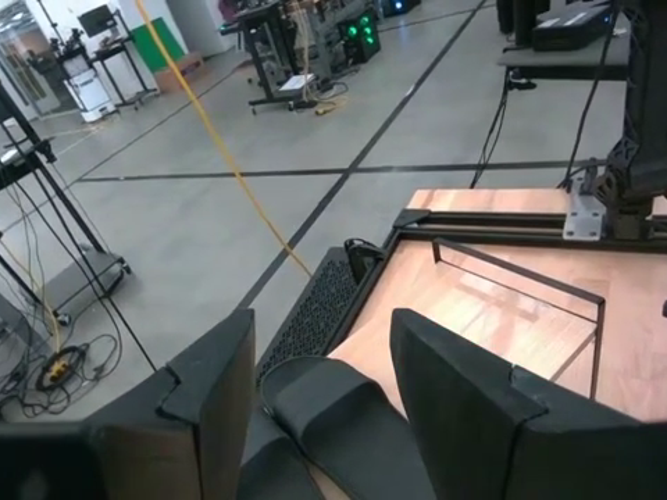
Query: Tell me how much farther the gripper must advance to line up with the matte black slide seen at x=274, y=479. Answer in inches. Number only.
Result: 7.7
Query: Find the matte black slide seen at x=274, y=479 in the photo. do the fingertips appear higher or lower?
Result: higher
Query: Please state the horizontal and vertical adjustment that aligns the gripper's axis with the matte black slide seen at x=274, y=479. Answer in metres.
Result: left by 0.020, then down by 0.256
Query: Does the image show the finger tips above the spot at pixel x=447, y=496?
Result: yes
